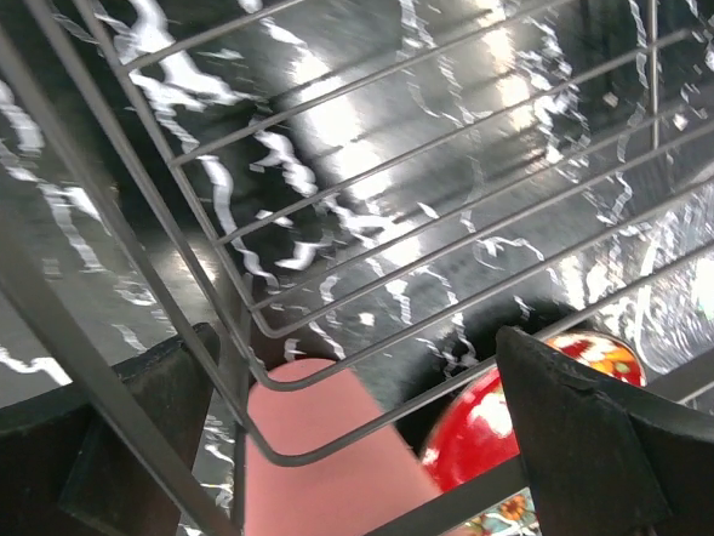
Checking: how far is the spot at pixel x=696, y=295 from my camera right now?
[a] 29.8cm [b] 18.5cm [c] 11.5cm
a
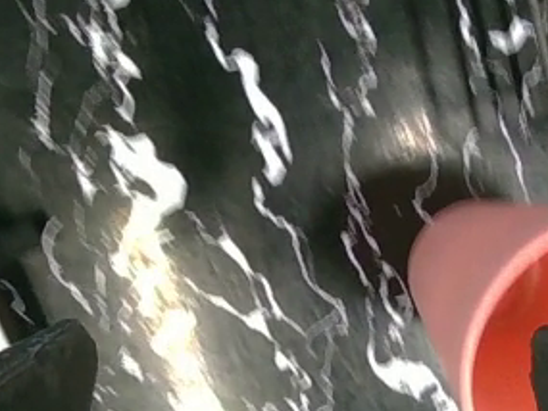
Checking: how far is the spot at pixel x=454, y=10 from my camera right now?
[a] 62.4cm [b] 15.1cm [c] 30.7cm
c
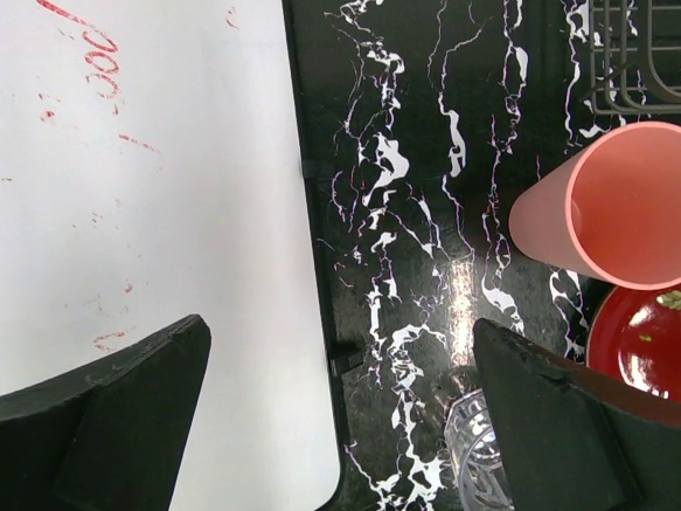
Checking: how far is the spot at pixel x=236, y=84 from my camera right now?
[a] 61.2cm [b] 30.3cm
b
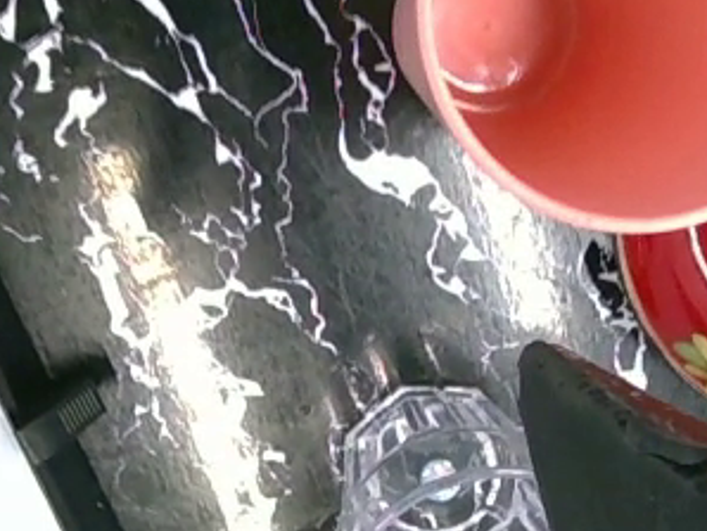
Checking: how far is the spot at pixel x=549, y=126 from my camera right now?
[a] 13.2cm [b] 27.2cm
b
